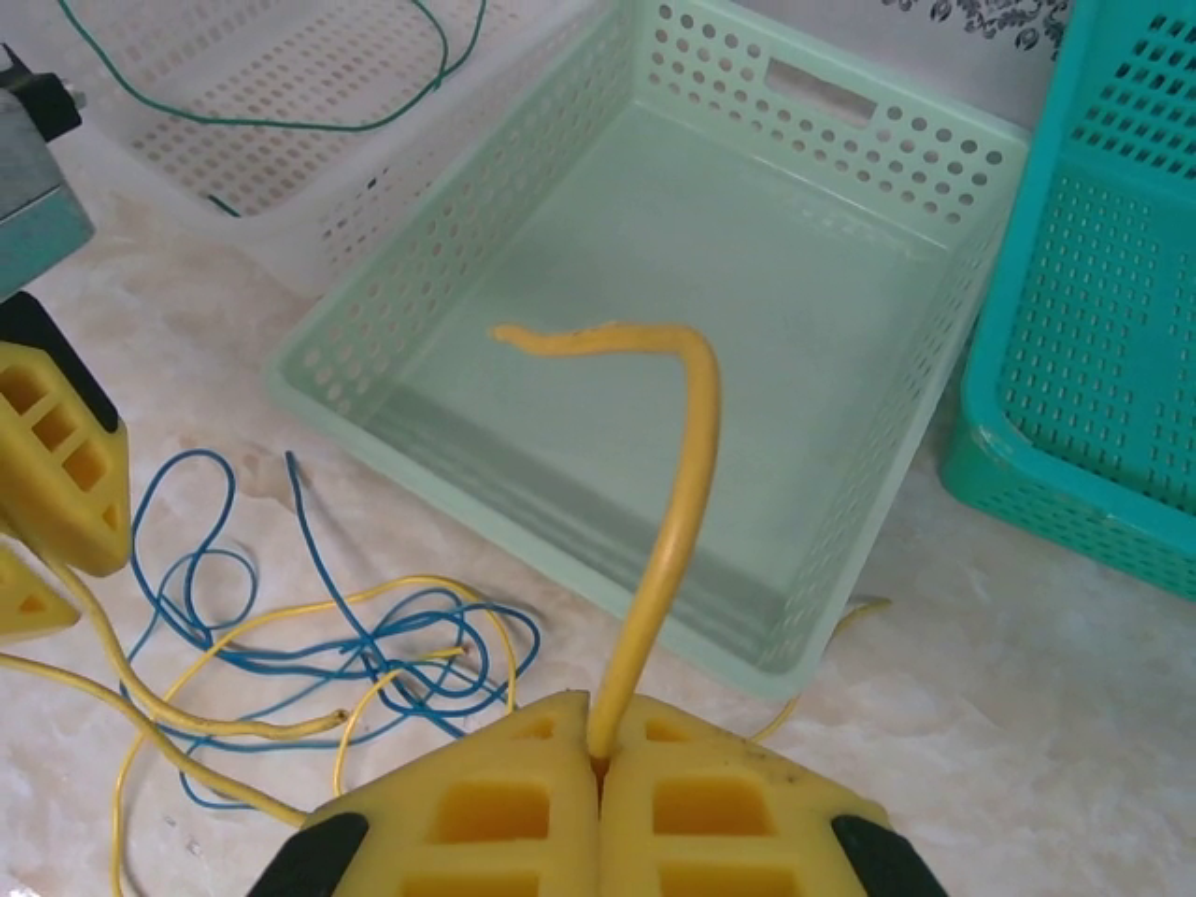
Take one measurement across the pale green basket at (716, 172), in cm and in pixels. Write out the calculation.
Physical size ≈ 24.9 cm
Edges: (432, 192), (921, 429)
Apparent size = sqrt((921 - 432)^2 + (429 - 192)^2) = 543 px
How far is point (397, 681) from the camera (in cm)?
33.0
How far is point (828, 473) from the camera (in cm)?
38.8
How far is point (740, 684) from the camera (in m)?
0.27
